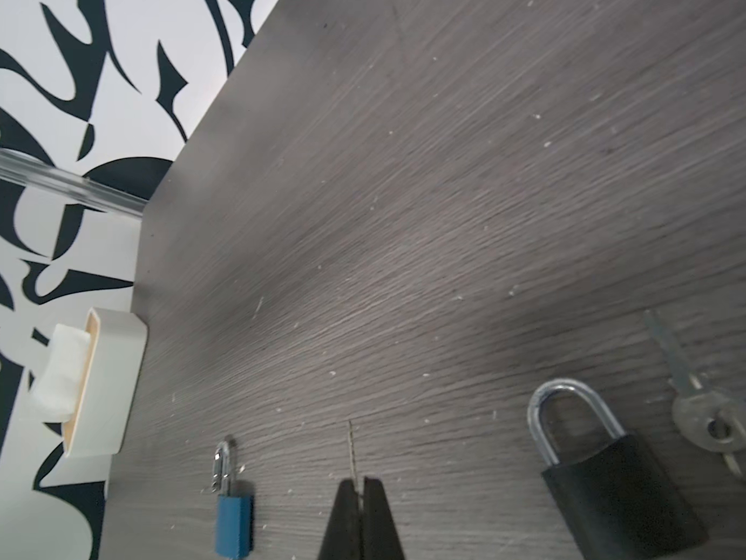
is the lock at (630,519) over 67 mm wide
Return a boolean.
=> false
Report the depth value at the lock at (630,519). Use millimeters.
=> approximately 101 mm
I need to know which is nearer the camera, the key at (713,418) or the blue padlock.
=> the key
